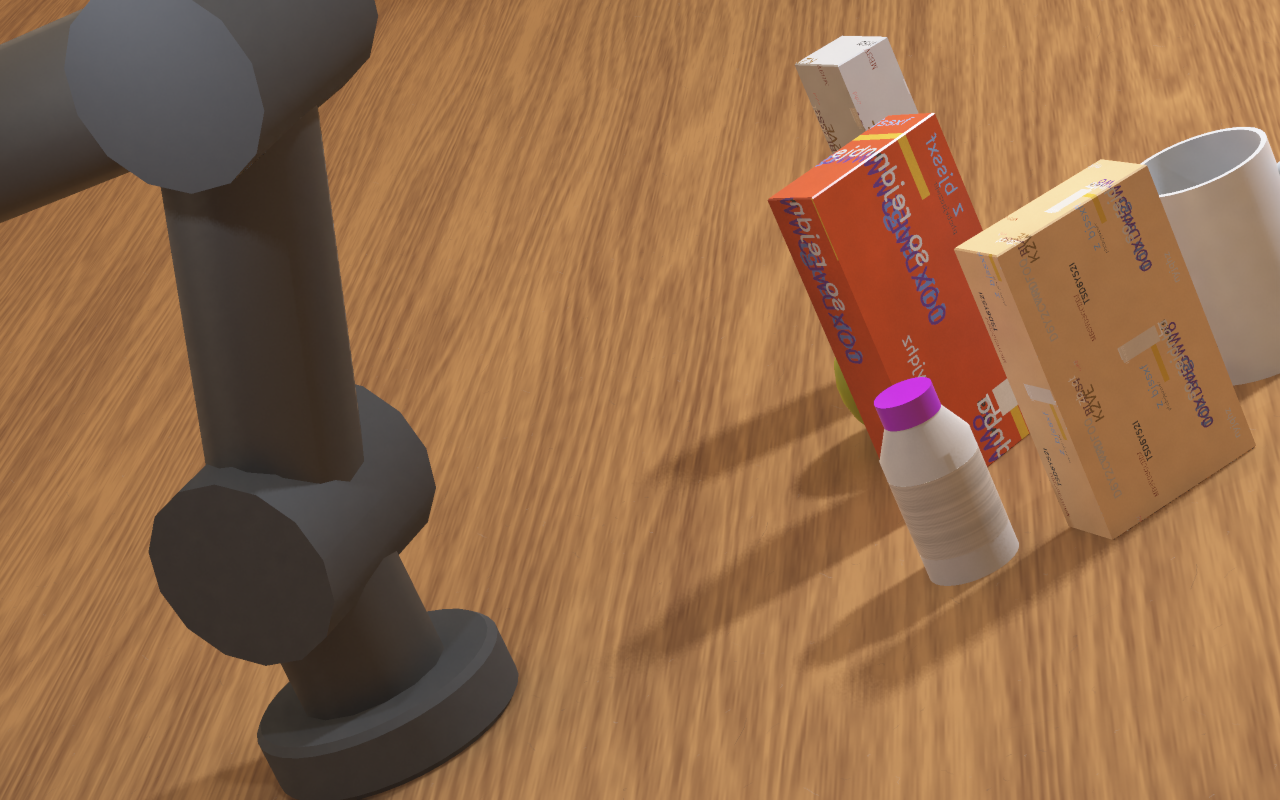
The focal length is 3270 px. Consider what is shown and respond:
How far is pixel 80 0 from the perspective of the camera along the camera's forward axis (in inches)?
173.58

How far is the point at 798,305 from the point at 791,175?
10.97 inches

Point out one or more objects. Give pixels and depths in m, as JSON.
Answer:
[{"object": "bottle", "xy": [942, 486], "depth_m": 1.578}]

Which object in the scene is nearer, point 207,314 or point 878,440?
point 207,314

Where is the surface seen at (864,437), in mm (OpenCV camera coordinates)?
(125, 21, 1823)

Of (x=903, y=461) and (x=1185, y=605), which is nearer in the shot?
(x=1185, y=605)

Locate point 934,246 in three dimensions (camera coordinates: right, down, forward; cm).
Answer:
(15.2, -7.9, 168.7)

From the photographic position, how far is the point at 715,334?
6.845ft

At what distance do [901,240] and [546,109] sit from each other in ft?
3.804

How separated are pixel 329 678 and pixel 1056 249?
433 millimetres

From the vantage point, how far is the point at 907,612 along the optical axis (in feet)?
5.231

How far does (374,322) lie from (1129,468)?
3.176 feet

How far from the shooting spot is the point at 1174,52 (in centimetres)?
222.1

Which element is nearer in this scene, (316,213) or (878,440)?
(316,213)

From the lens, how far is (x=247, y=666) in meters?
1.898

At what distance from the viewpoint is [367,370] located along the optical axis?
7.639 ft

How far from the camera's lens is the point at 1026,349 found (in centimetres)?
154.4

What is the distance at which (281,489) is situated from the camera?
161.1 cm
